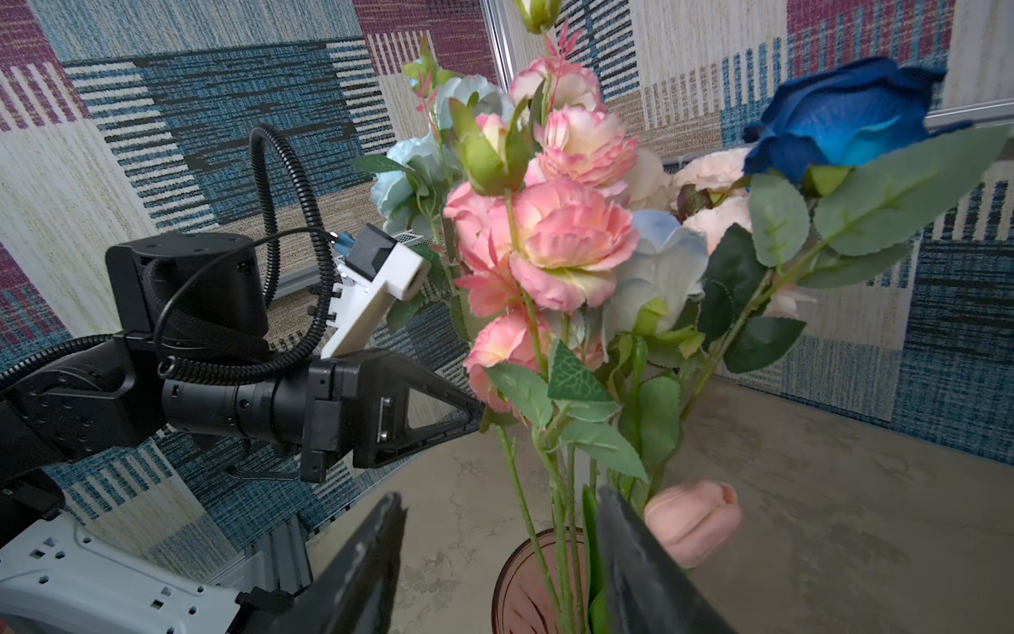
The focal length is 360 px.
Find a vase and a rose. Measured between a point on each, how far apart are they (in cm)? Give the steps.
Vase: pixel (523, 606), depth ≈ 24.5 cm
Rose: pixel (846, 115), depth ≈ 13.9 cm
Gap across the image ≈ 28.8 cm
Depth gap = 24.5 − 13.9 = 10.6 cm
Straight-line distance = √(gap across the image² + depth gap²) = √(28.8² + 10.6²) = 30.7 cm
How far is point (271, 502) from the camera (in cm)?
65.9
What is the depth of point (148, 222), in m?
0.51
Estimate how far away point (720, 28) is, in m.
0.48
